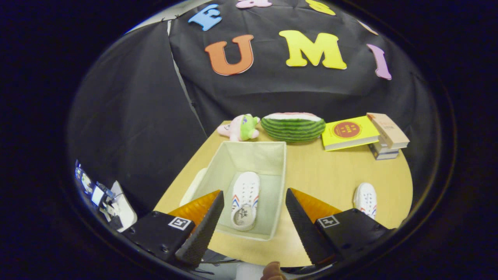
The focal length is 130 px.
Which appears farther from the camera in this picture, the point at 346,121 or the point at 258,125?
the point at 258,125

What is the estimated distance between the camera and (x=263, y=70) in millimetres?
623

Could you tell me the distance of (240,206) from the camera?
1.058 feet

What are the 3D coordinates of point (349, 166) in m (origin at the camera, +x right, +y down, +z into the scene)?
(0.385, 0.116, 0.381)

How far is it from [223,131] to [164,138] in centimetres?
51.6

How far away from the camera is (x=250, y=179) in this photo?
0.40 m

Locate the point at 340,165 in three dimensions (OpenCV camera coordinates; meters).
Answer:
(0.353, 0.107, 0.402)

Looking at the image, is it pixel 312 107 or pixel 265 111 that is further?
pixel 265 111

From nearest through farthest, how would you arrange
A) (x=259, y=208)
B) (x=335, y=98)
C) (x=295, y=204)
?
1. (x=295, y=204)
2. (x=259, y=208)
3. (x=335, y=98)

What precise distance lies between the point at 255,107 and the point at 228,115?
0.23m

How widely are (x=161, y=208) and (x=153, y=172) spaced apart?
1.840 feet

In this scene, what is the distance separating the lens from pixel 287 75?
0.61 m

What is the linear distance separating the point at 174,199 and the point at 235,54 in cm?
94.4

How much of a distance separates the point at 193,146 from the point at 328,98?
1102mm

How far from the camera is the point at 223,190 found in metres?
0.38

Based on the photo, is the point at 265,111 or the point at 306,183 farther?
the point at 265,111

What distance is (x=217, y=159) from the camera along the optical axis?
1.153 feet

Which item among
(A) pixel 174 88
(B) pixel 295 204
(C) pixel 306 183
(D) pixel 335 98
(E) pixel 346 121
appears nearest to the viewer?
(B) pixel 295 204

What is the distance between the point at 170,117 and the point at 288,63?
90.5cm

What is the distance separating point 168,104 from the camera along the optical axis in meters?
0.75

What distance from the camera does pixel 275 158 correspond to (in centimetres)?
36.1

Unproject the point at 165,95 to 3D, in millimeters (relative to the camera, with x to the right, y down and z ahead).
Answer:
(-652, -388, 696)

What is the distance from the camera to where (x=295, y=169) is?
0.44 metres
